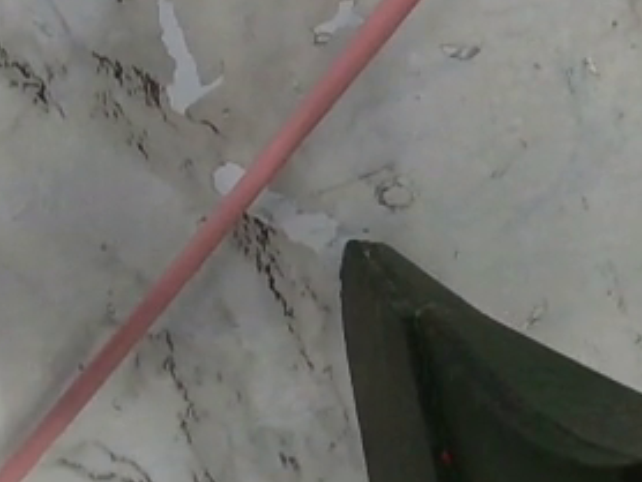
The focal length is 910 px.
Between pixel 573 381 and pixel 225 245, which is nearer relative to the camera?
pixel 573 381

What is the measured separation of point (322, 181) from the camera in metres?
0.150

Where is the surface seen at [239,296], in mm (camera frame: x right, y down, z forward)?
(-14, 9, 158)

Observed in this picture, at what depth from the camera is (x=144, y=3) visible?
0.138 metres

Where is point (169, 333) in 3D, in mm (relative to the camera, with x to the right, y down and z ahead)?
(-27, 16, 161)

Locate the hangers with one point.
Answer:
[243, 199]

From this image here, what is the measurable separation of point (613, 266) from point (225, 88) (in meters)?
0.070

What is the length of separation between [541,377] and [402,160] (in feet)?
0.201

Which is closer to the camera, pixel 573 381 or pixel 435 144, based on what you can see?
pixel 573 381

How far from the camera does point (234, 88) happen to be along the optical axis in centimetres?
14.4

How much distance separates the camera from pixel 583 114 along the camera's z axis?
0.482ft

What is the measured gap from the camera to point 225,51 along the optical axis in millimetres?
142

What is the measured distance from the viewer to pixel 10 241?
15.3 centimetres

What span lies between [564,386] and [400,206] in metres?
0.064

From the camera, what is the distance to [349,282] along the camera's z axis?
0.152m

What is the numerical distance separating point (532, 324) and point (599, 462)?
96 mm

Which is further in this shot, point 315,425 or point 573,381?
point 315,425

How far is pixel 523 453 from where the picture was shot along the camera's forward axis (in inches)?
3.03
